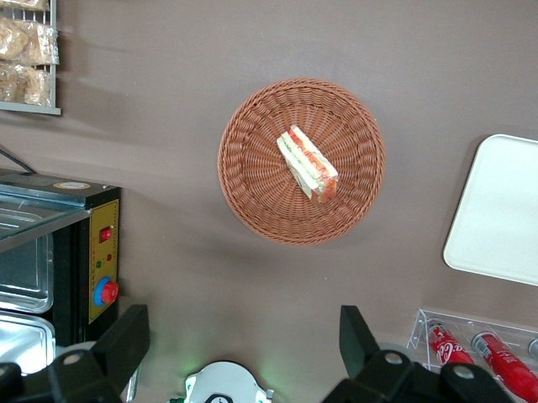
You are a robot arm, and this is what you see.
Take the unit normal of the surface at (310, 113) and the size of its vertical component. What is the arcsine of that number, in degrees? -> 88
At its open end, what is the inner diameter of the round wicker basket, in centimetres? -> 27.6
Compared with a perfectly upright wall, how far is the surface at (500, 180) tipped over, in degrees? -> 90
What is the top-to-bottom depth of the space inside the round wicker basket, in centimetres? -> 4.3
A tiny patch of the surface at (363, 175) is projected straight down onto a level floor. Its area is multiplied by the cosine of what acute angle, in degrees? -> 52
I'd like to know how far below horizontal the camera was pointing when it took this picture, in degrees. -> 77
